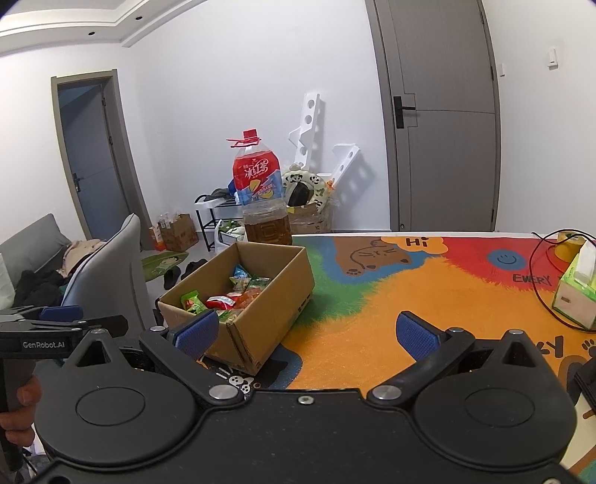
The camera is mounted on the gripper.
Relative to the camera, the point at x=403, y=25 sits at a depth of 54in.
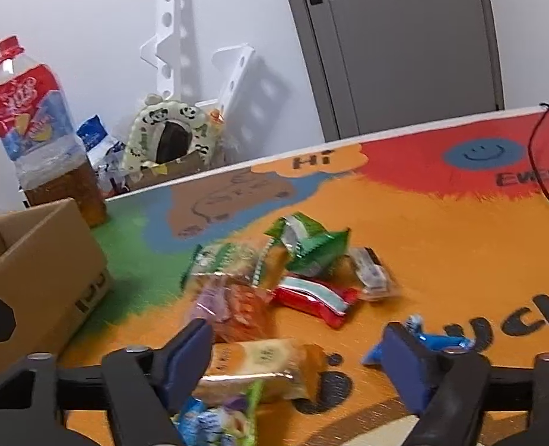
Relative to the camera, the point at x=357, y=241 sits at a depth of 15in.
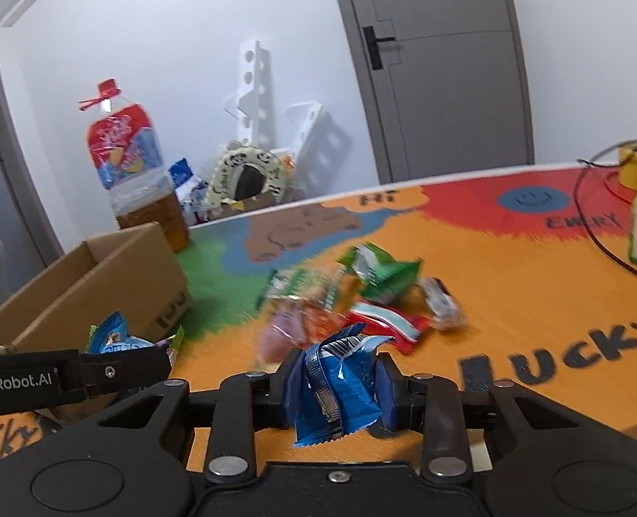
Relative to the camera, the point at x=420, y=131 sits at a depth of 71in.
